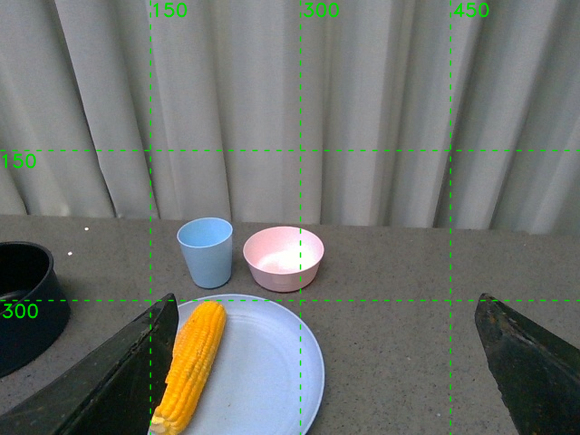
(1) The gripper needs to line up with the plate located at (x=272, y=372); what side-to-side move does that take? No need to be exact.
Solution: Left by 29 mm
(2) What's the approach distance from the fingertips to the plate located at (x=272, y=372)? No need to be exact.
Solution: 187 mm
